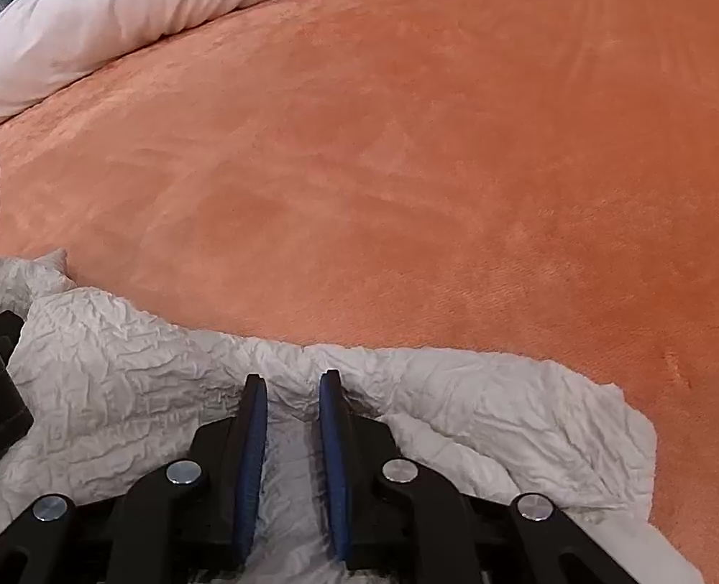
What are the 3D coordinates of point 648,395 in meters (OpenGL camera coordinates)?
(0.086, -0.030, -0.109)

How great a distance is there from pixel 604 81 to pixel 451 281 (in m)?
0.193

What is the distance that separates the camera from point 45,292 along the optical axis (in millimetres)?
125

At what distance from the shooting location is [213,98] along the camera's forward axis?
33.1 centimetres

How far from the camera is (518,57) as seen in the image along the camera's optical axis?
10.49 inches

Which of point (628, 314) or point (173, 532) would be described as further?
point (628, 314)

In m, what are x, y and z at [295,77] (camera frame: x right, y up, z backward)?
(-0.046, 0.169, -0.317)

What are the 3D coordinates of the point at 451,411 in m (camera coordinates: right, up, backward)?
(0.024, -0.030, -0.109)

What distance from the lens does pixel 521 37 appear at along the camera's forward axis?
0.954ft

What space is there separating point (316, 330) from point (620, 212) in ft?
0.426

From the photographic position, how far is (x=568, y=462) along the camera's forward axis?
0.092 metres

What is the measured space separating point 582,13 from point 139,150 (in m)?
0.416

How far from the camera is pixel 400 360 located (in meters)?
0.124

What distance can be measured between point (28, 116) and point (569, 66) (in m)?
0.818

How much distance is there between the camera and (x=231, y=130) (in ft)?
0.912

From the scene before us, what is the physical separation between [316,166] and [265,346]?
0.400 ft

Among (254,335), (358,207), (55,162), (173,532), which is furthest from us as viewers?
(55,162)

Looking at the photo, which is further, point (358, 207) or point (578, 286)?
point (358, 207)

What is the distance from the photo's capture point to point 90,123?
0.400 m

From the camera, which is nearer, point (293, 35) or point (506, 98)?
point (506, 98)

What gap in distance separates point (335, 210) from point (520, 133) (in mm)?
103

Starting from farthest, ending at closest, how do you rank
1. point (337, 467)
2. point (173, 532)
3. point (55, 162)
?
1. point (55, 162)
2. point (337, 467)
3. point (173, 532)

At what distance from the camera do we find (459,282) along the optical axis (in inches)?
6.01
